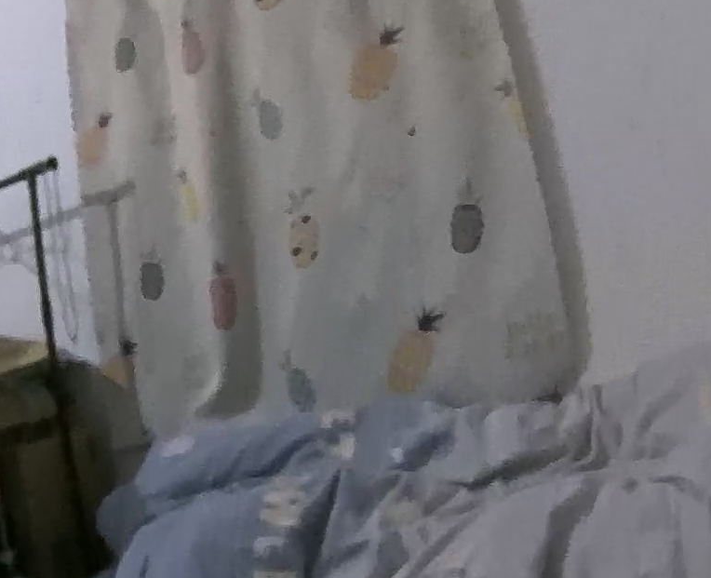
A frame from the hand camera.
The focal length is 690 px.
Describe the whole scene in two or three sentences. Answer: A pale curtain printed with colourful pineapples hangs against a light wall. Rumpled bedding in blue and grey tones fills the foreground, and a thin dark metal frame stands at the left. The image is dim and somewhat blurry.
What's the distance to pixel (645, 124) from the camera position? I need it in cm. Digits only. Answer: 114
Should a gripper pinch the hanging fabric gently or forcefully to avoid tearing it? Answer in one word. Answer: Gently
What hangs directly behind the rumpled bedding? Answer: A fruit-patterned curtain
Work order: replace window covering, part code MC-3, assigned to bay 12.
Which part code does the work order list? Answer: The work order lists part code MC-3.
